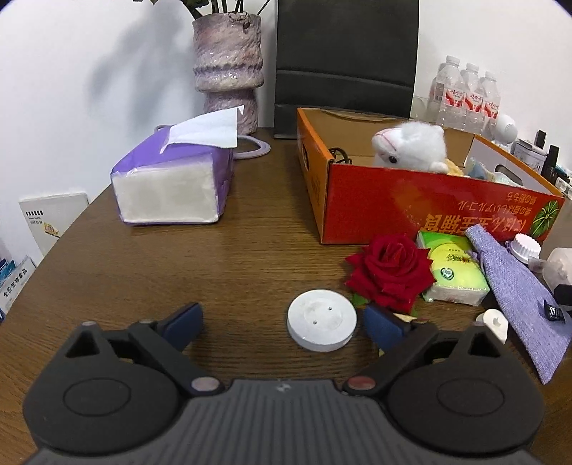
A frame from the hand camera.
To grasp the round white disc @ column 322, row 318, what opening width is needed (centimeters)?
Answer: 4.0 centimeters
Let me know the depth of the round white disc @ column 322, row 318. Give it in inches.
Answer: 5.9 inches
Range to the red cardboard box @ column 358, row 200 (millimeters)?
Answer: 190 millimeters
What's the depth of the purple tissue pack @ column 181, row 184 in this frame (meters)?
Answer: 0.212 meters
